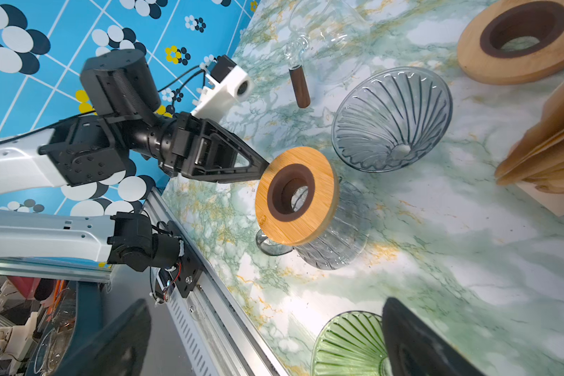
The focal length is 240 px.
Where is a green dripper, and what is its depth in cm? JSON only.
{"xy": [347, 352], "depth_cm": 21.4}
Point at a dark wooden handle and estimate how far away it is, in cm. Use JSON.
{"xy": [299, 86], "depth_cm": 36.9}
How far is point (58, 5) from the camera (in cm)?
52.8
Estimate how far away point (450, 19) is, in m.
0.315
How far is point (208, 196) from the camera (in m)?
0.544
